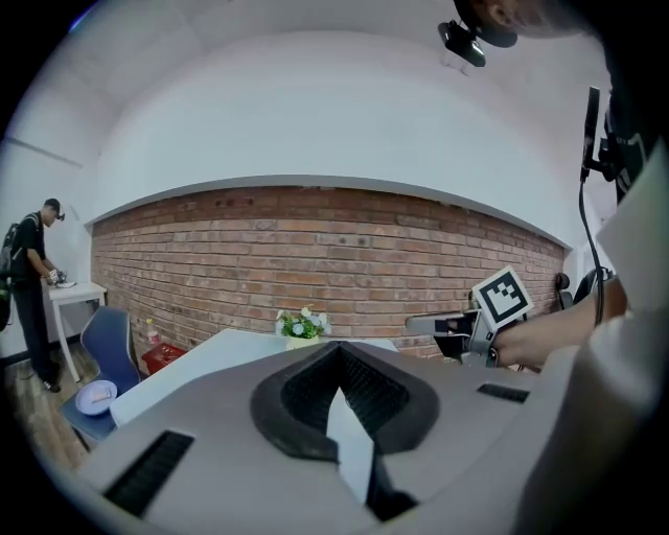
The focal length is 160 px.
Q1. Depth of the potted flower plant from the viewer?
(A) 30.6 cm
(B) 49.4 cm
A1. B

